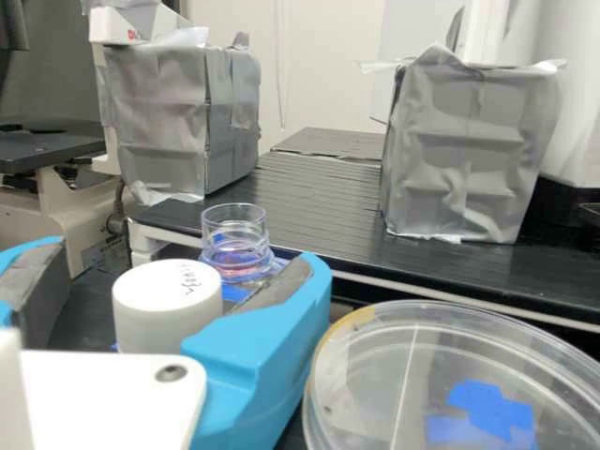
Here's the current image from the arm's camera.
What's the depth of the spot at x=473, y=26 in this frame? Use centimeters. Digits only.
24

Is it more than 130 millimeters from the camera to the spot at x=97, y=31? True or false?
True

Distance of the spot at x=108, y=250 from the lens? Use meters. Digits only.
0.43

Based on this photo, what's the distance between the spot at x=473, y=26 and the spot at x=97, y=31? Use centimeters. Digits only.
25

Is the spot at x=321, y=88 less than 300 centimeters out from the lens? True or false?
True

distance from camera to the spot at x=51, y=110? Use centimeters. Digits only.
115

